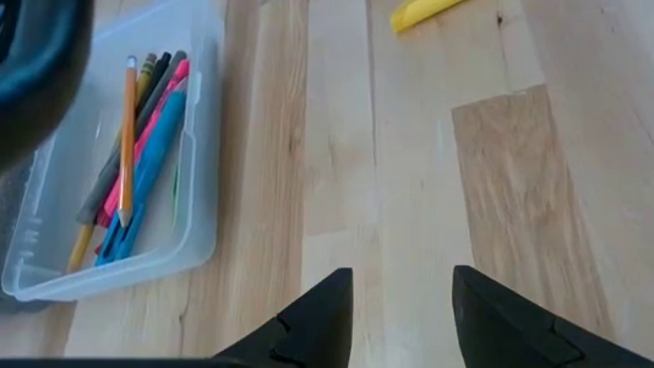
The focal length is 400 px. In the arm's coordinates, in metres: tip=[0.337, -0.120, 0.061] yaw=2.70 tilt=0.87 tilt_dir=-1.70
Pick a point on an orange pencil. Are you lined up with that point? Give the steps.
Orange pencil: pixel (127, 133)
Spot straight below the gripper: (451, 331)
Gap right in the image ≈ -0.213 m
Gap up in the image ≈ 0.149 m
Image right, in the arm's axes = (cos(yaw), sin(yaw)) = (cos(2.70), sin(2.70)) = (-0.904, 0.427)
Image up, in the arm's axes = (-sin(yaw), cos(yaw)) = (-0.427, -0.904)
Move = gap right × image right + gap up × image up = -0.213 × (-0.904, 0.427) + 0.149 × (-0.427, -0.904) = (0.129, -0.226) m
Target = tip + move = (0.337, -0.120) + (0.129, -0.226) = (0.466, -0.346) m
Distance to move = √(0.129² + (-0.226)²) = 0.260 m
Lined up (within 0.02 m)? 0.260 ≥ 0.02, so no
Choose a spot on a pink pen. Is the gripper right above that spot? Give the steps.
Pink pen: pixel (109, 212)
Spot straight below the gripper: (451, 331)
Gap right in the image ≈ -0.213 m
Gap up in the image ≈ 0.087 m
Image right, in the arm's axes = (cos(yaw), sin(yaw)) = (cos(2.70), sin(2.70)) = (-0.904, 0.427)
Image up, in the arm's axes = (-sin(yaw), cos(yaw)) = (-0.427, -0.904)
Move = gap right × image right + gap up × image up = -0.213 × (-0.904, 0.427) + 0.087 × (-0.427, -0.904) = (0.155, -0.170) m
Target = tip + move = (0.337, -0.120) + (0.155, -0.170) = (0.492, -0.290) m
Distance to move = √(0.155² + (-0.170)²) = 0.230 m
Lined up (within 0.02 m)? 0.230 ≥ 0.02, so no
